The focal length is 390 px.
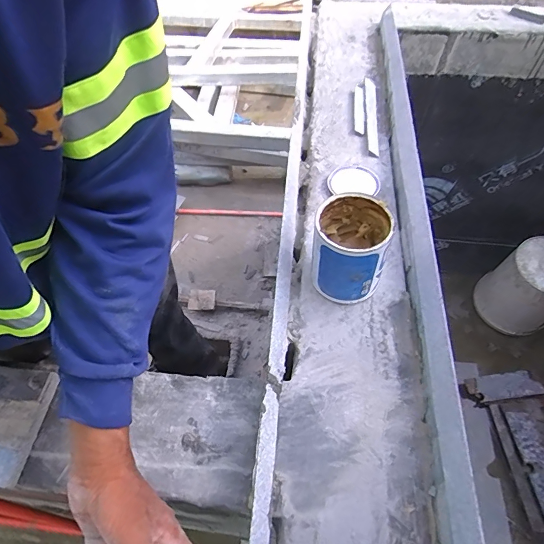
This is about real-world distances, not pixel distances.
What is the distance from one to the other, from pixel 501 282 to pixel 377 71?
3.761ft

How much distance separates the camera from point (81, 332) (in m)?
0.34

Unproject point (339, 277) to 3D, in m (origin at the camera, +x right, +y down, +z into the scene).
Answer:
(0.089, 0.007, 0.521)

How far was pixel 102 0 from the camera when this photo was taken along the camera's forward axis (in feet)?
0.73

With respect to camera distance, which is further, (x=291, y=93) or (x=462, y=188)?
(x=291, y=93)

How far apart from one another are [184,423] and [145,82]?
38.1cm

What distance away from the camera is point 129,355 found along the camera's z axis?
0.35m

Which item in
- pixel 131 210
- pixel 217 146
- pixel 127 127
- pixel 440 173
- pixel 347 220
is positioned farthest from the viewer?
pixel 217 146

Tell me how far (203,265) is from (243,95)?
4.525ft

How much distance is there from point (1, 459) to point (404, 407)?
0.47 m

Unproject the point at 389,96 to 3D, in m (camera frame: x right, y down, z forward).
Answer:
(0.252, -0.379, 0.844)

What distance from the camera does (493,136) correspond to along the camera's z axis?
1303mm

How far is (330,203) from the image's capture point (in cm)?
52.2

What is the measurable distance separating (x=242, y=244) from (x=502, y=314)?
1256 millimetres

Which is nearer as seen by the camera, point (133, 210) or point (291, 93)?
point (133, 210)

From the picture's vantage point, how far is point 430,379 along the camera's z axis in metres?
0.48

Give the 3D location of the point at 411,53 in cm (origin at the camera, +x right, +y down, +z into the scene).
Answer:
(38.1, -59.9, 107.2)

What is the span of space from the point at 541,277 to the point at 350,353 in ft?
4.54

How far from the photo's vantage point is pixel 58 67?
0.21 metres

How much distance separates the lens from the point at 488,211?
1715 mm

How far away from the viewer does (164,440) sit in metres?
0.47

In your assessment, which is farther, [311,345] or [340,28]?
[340,28]

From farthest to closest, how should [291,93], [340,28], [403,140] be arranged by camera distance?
[291,93]
[340,28]
[403,140]
